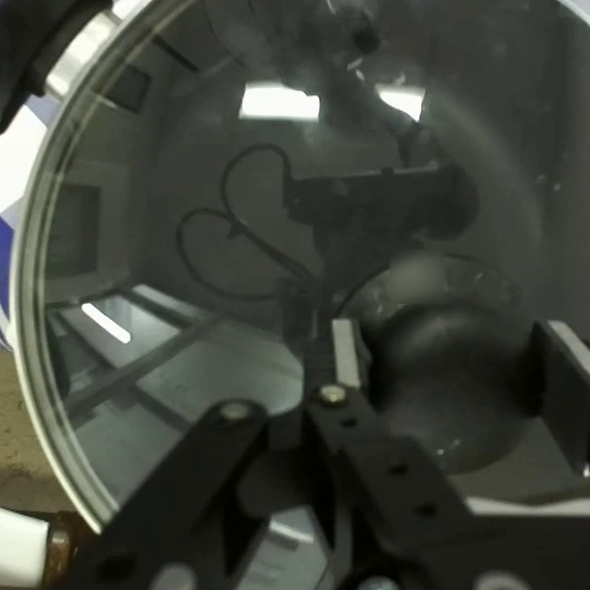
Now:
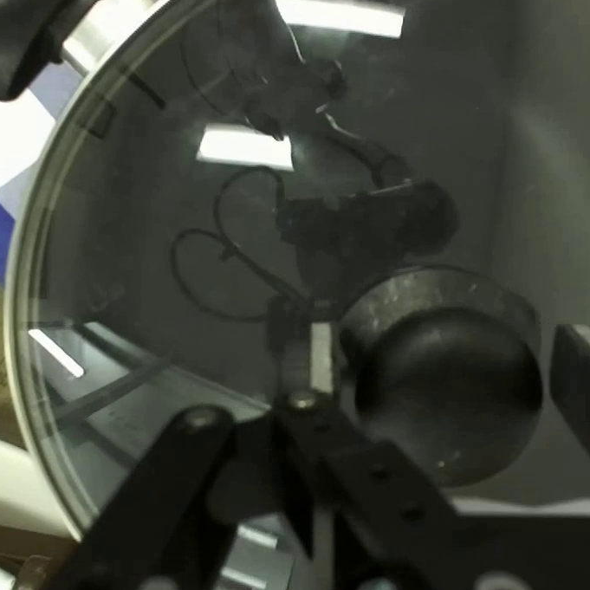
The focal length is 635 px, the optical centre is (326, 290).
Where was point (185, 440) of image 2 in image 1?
on the gripper
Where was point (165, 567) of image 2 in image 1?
on the gripper
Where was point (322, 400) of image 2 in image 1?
on the gripper
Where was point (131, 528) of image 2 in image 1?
on the gripper
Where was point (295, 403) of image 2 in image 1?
on the gripper
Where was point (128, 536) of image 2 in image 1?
on the gripper
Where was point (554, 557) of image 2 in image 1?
on the gripper
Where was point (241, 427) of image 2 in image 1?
on the gripper
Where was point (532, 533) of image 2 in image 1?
on the gripper
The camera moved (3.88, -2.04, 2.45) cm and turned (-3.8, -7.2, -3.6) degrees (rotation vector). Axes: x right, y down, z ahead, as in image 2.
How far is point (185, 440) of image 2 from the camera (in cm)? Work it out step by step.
Same point in image 1: it moves with the camera, so can't triangulate
Depth by eye ≈ 10.9 cm
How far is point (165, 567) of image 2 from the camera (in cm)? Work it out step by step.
Same point in image 1: it moves with the camera, so can't triangulate
Depth by eye ≈ 8.6 cm
